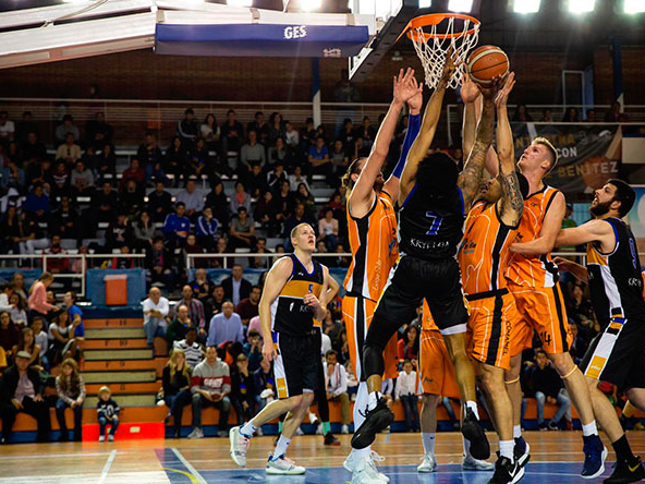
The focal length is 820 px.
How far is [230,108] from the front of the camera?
24.2m

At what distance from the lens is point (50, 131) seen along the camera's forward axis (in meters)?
22.6

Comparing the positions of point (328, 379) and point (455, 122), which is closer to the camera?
point (328, 379)

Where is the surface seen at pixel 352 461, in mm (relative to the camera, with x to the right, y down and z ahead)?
(232, 1699, 6373)

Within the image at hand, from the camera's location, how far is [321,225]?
18204 mm

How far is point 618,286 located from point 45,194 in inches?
584

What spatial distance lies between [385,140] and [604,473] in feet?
11.6

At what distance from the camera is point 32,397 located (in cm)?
1334

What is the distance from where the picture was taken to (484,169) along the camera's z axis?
6718 mm

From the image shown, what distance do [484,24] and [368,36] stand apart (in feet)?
47.3

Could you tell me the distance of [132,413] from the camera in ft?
45.7

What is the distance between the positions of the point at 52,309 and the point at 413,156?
1094 centimetres

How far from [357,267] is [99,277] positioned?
1103 cm

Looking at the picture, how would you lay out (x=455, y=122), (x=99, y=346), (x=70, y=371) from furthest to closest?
1. (x=455, y=122)
2. (x=99, y=346)
3. (x=70, y=371)

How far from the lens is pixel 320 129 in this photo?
71.7ft

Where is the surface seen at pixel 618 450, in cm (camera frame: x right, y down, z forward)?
(233, 165, 647)

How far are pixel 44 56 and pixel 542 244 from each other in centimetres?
744

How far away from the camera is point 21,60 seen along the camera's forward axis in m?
11.0

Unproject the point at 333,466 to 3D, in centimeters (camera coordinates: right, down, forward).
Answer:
(12, 226, 833)

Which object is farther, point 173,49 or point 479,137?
point 173,49

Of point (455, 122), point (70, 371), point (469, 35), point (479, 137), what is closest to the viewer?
point (479, 137)

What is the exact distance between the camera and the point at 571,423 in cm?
1398

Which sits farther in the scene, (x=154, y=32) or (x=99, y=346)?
(x=99, y=346)
